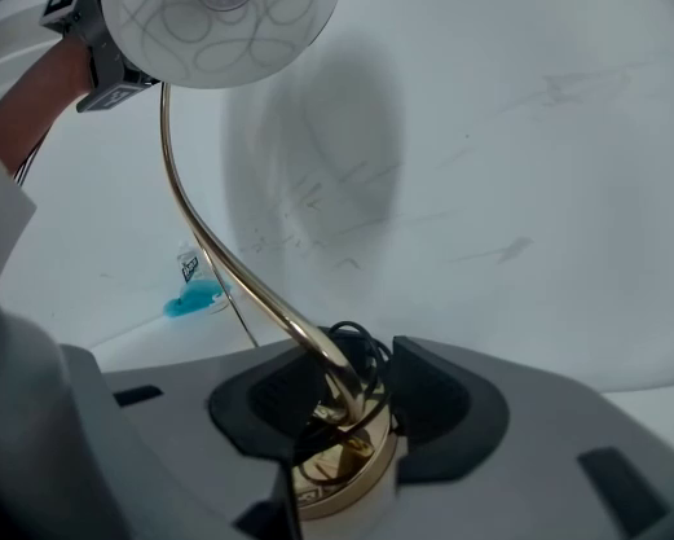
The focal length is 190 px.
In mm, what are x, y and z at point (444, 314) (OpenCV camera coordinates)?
(80, 35, 134)

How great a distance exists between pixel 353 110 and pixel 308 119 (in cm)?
5.5

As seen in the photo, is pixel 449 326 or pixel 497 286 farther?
pixel 449 326

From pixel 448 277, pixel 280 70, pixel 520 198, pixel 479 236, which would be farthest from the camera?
pixel 280 70

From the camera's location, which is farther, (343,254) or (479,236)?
(343,254)

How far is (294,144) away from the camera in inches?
6.98

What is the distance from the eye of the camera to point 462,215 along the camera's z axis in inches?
3.99

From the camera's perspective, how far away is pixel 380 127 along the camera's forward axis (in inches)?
4.42

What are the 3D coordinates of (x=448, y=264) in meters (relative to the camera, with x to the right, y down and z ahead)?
(0.075, -0.002, 0.120)

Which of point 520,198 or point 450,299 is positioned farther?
point 450,299

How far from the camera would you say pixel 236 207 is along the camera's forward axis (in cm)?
35.2

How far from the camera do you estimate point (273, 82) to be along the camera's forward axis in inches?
6.45

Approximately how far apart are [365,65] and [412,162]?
0.281ft

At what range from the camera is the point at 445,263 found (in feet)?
0.39

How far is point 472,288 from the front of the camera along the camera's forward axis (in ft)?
0.37

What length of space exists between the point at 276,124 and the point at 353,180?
0.13m

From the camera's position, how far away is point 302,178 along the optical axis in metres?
0.19

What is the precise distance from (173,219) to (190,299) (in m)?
0.26

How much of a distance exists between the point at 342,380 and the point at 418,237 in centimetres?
10.1

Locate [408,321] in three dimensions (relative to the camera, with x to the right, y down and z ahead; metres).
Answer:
(0.060, 0.045, 0.160)

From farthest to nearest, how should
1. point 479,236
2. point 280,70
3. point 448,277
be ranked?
point 280,70
point 448,277
point 479,236

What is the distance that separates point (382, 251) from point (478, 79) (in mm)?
134

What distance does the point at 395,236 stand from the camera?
14.0cm
